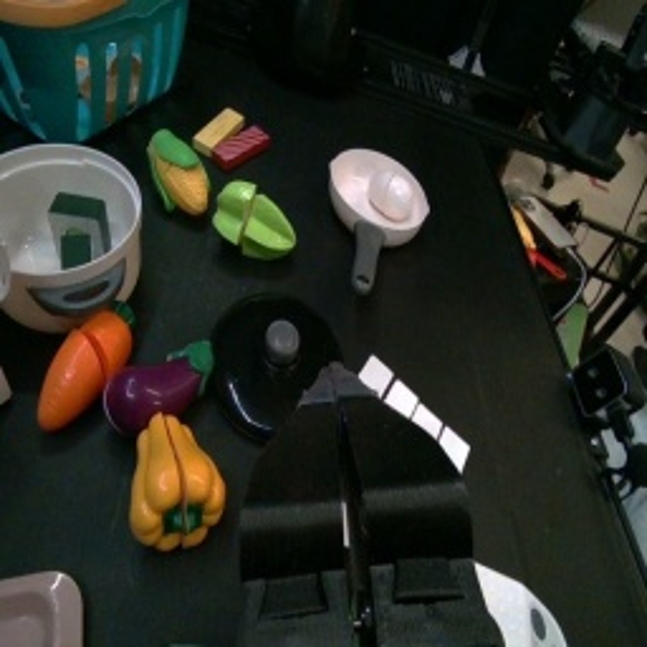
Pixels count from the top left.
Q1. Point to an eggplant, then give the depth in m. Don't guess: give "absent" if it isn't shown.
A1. (x=157, y=387), 0.253 metres

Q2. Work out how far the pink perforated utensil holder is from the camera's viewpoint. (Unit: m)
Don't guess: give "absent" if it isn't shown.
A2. absent

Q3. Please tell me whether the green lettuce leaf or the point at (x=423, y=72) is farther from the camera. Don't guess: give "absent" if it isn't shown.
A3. absent

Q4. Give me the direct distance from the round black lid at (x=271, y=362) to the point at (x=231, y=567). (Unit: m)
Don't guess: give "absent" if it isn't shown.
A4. 0.109 metres.

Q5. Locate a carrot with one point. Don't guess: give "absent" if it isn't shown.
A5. (x=84, y=367)

